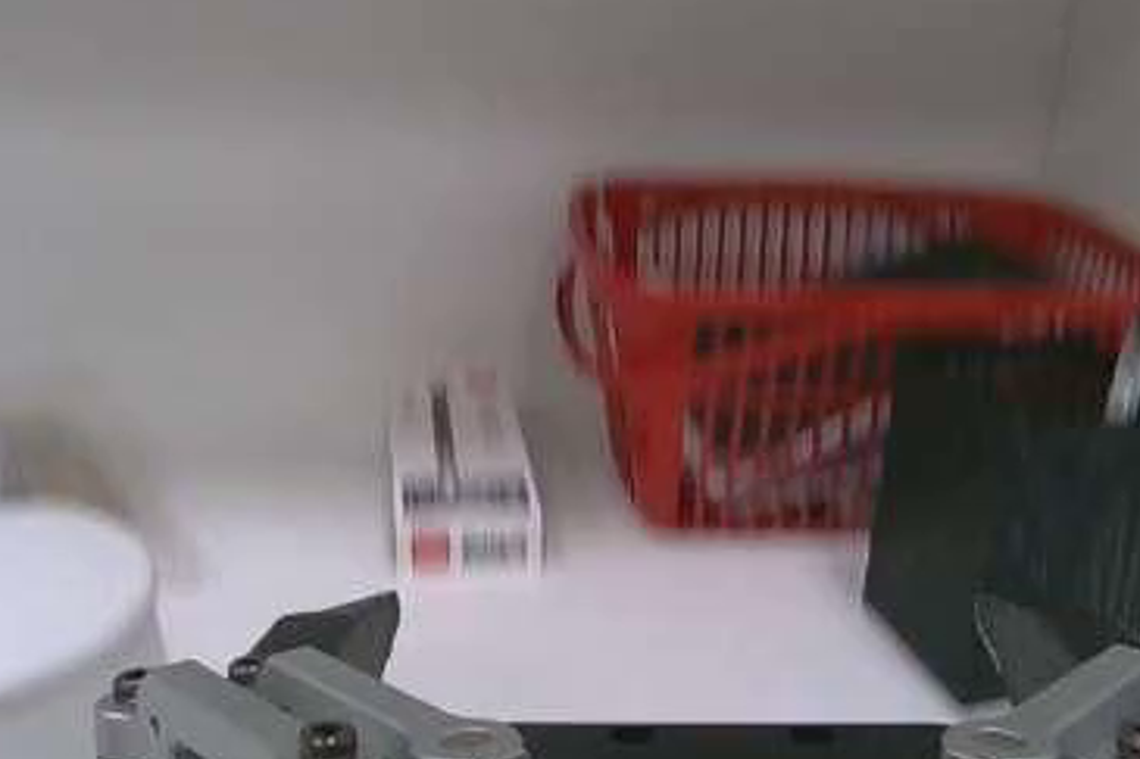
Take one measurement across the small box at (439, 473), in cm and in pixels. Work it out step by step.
Actual size ~ 6.0 cm
Opposite edges: (388, 476), (535, 470)
Apparent size = sqrt((535 - 388)**2 + (476 - 470)**2) = 147 px
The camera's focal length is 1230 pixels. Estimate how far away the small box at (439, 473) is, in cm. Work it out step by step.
Distance = focal length * actual size / apparent size = 1230 * 6.0 / 147 = 50.2 cm
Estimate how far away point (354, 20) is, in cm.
56.9
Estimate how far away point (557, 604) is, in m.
0.458
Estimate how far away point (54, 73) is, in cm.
56.2
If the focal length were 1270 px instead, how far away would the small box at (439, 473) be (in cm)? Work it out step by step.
Distance = focal length * actual size / apparent size = 1270 * 6.0 / 147 = 51.8 cm
